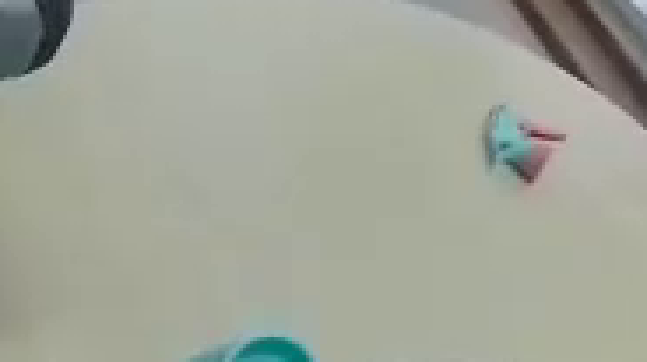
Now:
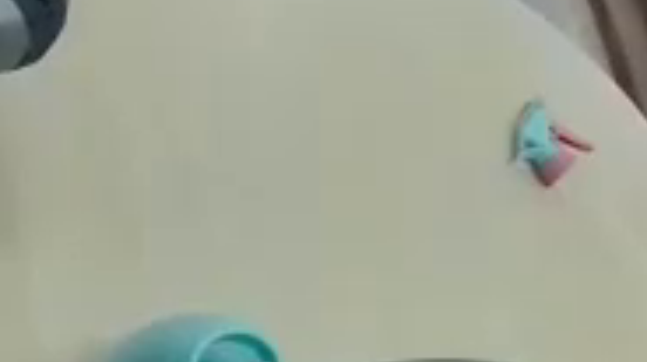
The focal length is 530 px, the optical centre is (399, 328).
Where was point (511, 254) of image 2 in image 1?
[514, 251]
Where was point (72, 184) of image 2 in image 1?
[73, 267]
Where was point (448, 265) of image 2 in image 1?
[455, 273]
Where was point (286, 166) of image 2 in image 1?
[277, 212]
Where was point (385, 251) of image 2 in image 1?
[391, 271]
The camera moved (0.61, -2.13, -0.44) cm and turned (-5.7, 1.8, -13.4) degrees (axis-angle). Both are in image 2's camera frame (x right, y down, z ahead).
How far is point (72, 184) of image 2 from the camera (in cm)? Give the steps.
In image 1: (73, 267)
Lens distortion: too large to triangulate
Estimated depth ≈ 24.3 cm
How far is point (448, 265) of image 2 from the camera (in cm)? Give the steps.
In image 1: (455, 273)
Lens distortion: small
Without the rotation = (455, 273) rotated by (5.7, -1.8, 13.4) degrees = (457, 233)
Parallax in y = 233 − 265 = -32 px
Pixels from centre = 233 − 328 = -95 px
Depth = (focal length × move down − pixels from centre × move ahead) ÷ parallax = (530 × (-2.13) − (-95) × (-0.44)) ÷ (-32) = (-1128.9 − 41.8) ÷ (-32) = -1170.7 ÷ (-32) = 36.6 cm
